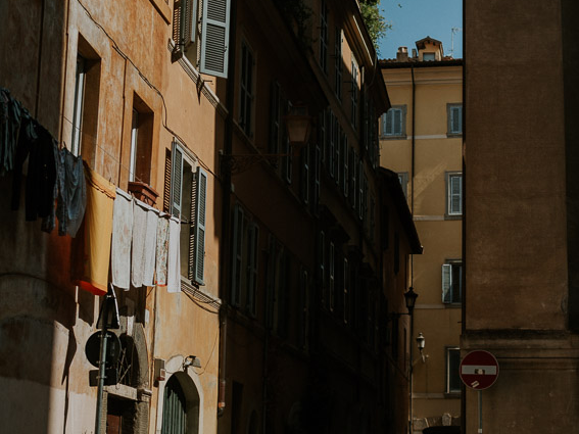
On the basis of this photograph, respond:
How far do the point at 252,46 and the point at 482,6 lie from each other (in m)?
6.26

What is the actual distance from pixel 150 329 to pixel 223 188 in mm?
4487

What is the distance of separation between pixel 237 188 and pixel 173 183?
3.73 metres

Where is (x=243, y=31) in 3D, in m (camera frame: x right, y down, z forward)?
(-0.80, -3.26, 22.47)

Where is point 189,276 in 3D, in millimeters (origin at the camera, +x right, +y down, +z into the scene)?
(-1509, 896, 19324)

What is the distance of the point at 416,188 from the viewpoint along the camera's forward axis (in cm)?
5261

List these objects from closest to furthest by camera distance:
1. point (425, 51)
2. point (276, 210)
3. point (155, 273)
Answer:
1. point (155, 273)
2. point (276, 210)
3. point (425, 51)

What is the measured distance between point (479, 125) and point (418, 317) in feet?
110

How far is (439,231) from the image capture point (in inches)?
2056

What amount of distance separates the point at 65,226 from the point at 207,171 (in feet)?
23.3

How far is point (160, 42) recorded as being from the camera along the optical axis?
18187 millimetres

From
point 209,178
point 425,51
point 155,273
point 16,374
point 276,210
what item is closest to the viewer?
point 16,374

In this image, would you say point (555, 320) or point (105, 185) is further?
point (555, 320)

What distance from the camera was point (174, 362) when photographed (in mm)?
18248

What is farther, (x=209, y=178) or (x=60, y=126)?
(x=209, y=178)

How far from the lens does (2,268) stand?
12.5 meters

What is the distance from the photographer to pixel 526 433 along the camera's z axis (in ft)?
54.9

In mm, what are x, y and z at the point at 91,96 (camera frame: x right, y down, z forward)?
(-2368, -1442, 15406)

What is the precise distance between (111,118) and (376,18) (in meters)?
21.8

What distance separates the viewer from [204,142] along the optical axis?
2016 centimetres

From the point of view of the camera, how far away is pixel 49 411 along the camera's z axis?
13663mm

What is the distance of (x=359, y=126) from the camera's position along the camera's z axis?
37177 millimetres

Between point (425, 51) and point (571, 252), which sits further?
point (425, 51)
